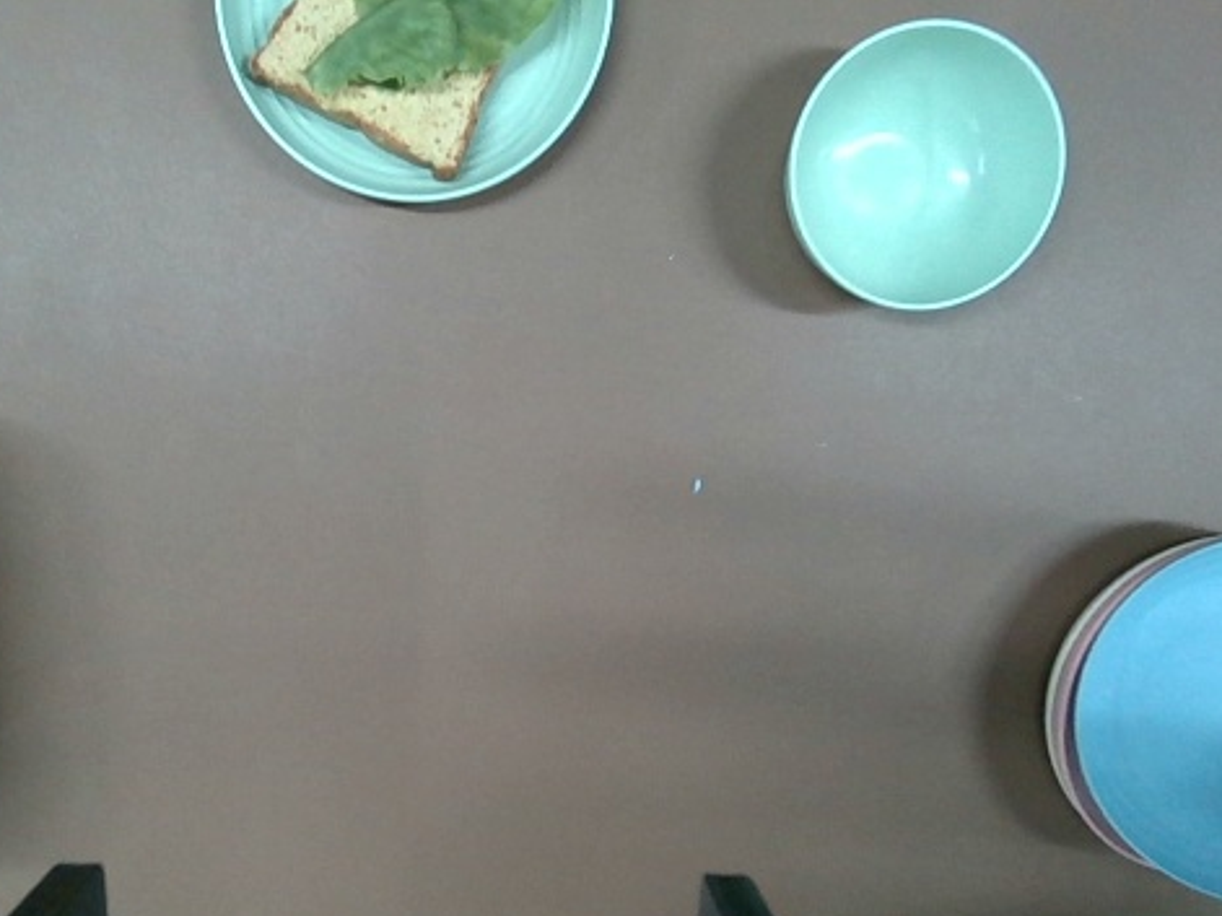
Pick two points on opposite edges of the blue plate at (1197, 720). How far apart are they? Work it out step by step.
Actual size ≈ 18.3 cm
Edge pixels: (1181, 559), (1181, 880)
Size in the image = 880 − 559 = 321 px
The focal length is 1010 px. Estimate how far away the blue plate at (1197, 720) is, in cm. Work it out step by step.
Depth = focal length × actual size ÷ size in the image = 1010 × 18.3 ÷ 321 = 57.6 cm
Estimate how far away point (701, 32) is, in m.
0.522
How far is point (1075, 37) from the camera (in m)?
0.523
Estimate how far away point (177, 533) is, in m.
0.569
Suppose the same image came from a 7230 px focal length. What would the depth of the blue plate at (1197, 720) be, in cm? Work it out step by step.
Depth = focal length × actual size ÷ size in the image = 7230 × 18.3 ÷ 321 = 412.2 cm
